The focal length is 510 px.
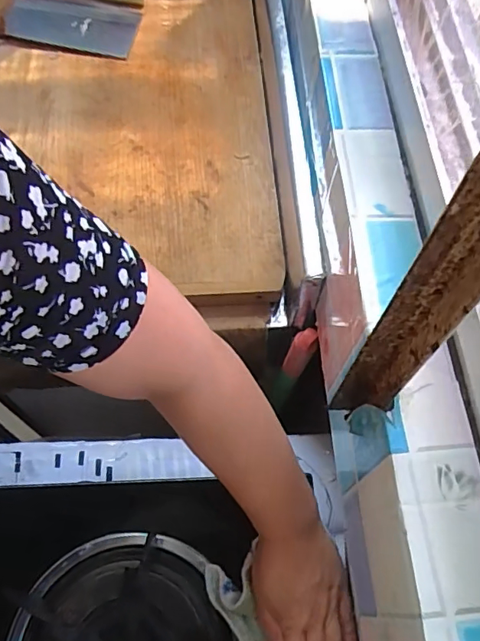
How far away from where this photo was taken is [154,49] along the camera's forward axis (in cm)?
76.8

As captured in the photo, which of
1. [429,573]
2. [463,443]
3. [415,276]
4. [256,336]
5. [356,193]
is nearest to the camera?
[415,276]

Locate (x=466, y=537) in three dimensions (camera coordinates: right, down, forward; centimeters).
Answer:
(14.3, 13.7, 30.5)

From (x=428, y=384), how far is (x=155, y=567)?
30.6 centimetres

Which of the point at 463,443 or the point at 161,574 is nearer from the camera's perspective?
the point at 463,443

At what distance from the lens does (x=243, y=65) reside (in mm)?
772

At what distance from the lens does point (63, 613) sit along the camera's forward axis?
43.3 centimetres

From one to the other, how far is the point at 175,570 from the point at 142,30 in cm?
73.4

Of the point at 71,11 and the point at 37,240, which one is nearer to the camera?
the point at 37,240

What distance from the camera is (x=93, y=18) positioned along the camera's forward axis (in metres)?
0.80

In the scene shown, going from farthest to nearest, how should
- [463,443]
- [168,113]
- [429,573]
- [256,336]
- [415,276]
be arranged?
[168,113] → [256,336] → [463,443] → [429,573] → [415,276]

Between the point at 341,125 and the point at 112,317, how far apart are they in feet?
1.00

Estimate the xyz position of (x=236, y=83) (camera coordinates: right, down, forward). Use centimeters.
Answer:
(-0.5, -32.6, 74.7)

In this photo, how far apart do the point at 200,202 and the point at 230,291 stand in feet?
0.43

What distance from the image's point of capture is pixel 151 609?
440 mm

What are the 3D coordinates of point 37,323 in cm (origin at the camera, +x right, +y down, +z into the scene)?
(-10.5, 0.3, 26.6)

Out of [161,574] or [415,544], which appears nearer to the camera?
[415,544]

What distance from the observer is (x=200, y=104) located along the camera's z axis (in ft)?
2.36

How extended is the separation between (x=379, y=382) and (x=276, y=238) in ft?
1.00

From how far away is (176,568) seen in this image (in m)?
0.47

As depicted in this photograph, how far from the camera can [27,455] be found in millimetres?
600

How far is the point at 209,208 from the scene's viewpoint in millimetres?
635

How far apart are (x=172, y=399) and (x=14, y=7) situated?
741 millimetres
